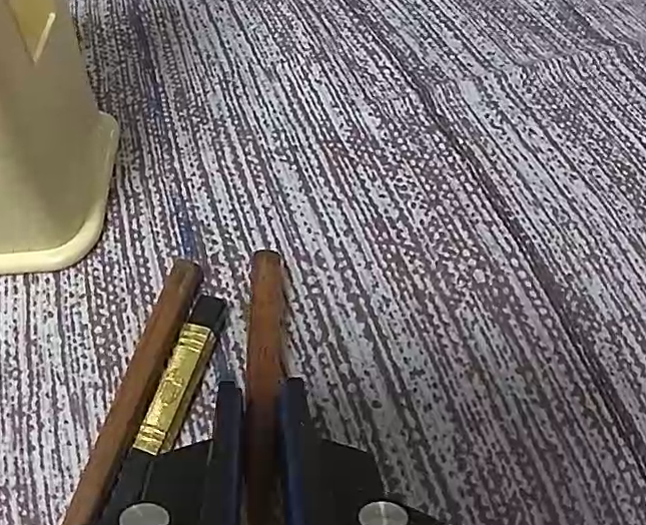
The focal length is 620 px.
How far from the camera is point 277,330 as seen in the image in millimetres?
141

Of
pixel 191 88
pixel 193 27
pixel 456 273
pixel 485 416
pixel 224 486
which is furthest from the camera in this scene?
pixel 193 27

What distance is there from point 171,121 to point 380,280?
0.290 feet

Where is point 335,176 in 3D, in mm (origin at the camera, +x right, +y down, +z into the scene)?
(4, -24, 173)

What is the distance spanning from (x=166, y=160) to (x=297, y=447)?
0.367 feet

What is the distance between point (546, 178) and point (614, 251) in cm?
3.0

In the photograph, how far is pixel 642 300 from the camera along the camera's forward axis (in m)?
0.144

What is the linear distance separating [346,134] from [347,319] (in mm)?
63

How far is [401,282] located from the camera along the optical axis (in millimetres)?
151

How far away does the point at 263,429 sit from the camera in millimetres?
125

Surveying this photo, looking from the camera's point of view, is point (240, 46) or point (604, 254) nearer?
point (604, 254)

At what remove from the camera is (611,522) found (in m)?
0.113

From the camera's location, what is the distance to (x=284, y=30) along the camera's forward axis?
0.213 meters

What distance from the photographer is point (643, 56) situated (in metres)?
0.201

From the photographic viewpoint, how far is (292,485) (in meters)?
0.088

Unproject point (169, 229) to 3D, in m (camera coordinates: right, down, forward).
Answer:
(-0.042, -0.009, 0.164)

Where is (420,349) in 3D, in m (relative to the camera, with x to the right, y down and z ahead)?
(0.023, 0.020, 0.140)

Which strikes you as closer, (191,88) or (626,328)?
(626,328)

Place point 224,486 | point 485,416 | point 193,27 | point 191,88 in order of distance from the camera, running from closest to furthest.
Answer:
point 224,486
point 485,416
point 191,88
point 193,27

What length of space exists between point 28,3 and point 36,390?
9.5cm

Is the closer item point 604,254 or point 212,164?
point 604,254

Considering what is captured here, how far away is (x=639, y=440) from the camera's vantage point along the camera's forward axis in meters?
0.123

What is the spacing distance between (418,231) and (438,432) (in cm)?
5.4
